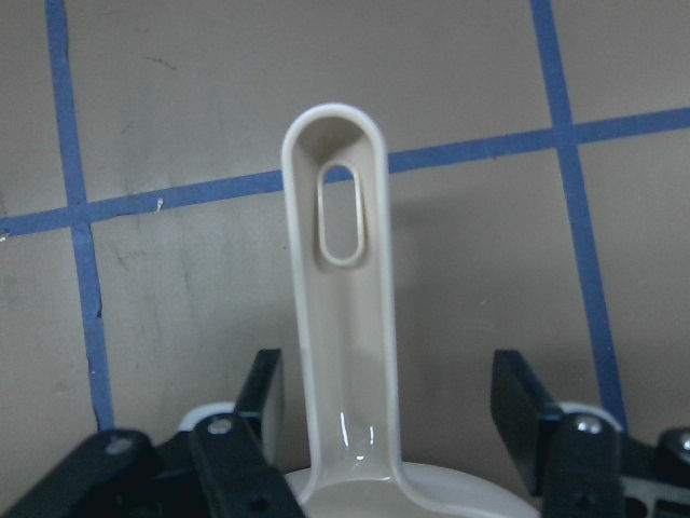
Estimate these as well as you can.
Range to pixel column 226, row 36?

around 9.8 in

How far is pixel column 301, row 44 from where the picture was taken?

around 9.7 in

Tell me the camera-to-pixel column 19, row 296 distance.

around 9.6 in

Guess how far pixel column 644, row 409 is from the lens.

around 8.7 in

